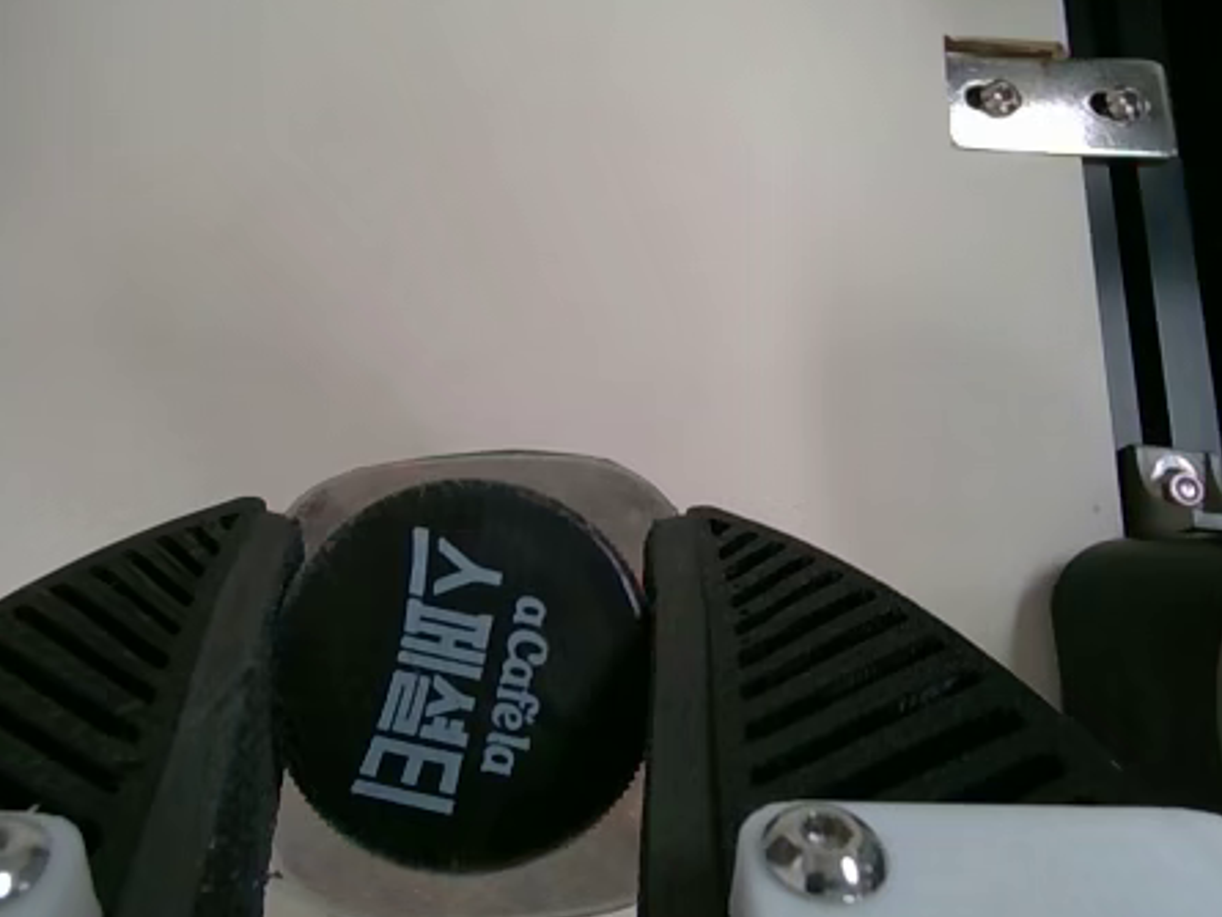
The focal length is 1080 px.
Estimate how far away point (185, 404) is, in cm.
28.4
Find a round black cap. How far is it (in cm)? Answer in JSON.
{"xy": [465, 674], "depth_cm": 10.6}
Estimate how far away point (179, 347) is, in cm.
28.8
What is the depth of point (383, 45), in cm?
31.4
